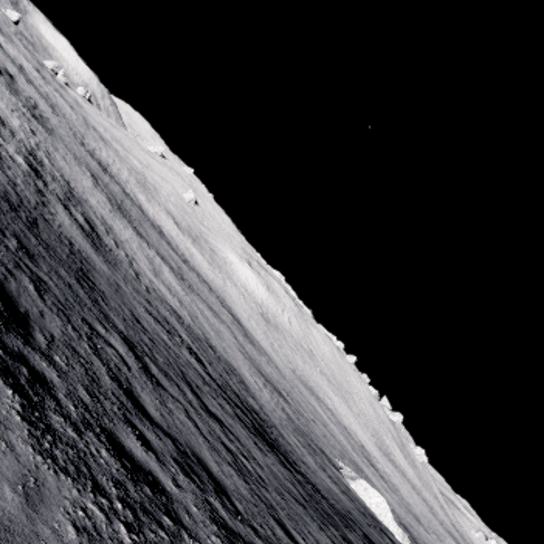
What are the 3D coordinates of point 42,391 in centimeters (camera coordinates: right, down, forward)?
(-236, 122, 481)

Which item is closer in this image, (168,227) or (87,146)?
(87,146)

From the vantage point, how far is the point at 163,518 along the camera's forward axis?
4986 millimetres

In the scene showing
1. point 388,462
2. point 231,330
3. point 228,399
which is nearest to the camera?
point 228,399

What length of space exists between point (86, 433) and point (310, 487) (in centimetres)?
1470

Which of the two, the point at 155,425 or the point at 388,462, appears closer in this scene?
the point at 155,425

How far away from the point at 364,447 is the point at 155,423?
2694 inches

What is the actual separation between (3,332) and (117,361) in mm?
3570

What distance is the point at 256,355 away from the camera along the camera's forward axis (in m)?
47.1

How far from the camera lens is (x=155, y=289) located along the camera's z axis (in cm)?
2711

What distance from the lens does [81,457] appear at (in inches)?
174

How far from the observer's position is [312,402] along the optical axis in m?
61.4

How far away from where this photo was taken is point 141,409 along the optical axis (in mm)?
7477

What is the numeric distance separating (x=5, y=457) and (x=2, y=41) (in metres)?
76.6

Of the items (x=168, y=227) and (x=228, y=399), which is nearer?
(x=228, y=399)

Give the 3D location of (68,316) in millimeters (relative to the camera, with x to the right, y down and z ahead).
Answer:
(-3553, 780, 8181)

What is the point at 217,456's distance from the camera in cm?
943

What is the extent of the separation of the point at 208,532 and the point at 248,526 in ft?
6.09

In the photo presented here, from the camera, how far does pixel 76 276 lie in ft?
39.9

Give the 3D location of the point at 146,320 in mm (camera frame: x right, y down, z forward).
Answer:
(-4510, 1677, 17038)

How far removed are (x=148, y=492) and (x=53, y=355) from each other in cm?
206

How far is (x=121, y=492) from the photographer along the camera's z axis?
461cm

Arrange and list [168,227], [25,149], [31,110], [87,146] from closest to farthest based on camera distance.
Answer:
[25,149] < [31,110] < [87,146] < [168,227]
